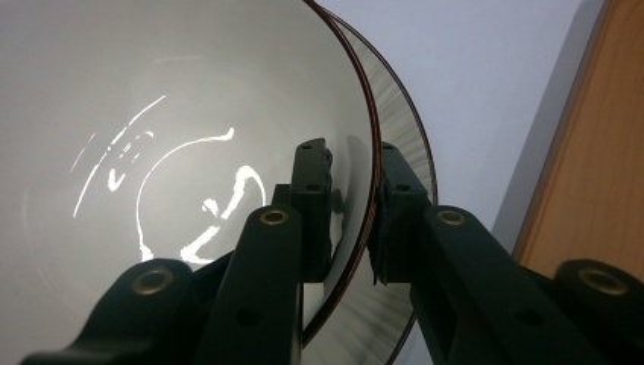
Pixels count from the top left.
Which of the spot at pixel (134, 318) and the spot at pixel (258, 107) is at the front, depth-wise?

spot at pixel (134, 318)

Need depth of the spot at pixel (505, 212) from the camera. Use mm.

142

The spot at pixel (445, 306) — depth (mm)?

68

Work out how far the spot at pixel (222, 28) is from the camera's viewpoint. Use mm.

123

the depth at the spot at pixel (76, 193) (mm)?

145

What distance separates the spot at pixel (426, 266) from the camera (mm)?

75

